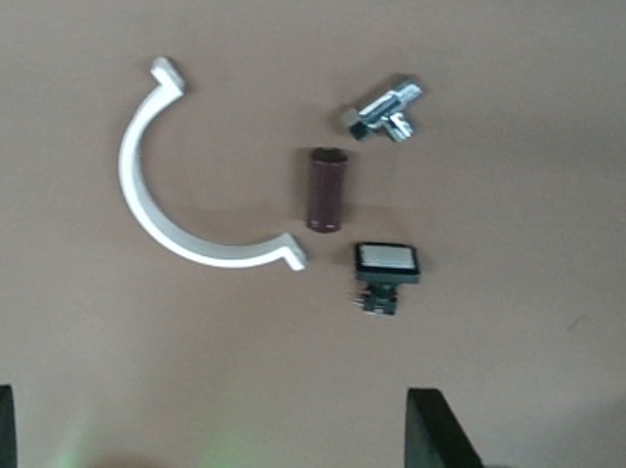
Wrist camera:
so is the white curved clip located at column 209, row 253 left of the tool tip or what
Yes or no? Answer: Yes.
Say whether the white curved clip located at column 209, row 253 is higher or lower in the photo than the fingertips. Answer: Higher.
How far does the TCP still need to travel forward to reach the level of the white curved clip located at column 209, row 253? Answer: 38.0 cm.
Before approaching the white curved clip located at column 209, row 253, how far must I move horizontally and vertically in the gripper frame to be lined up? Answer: Left by 2.5 cm, down by 3.6 cm.
